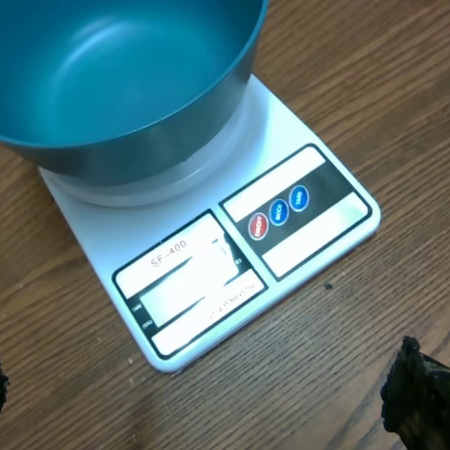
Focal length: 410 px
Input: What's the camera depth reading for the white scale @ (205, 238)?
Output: 0.229 meters
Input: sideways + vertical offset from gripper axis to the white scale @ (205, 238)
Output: 0.002 meters to the right, 0.034 meters down
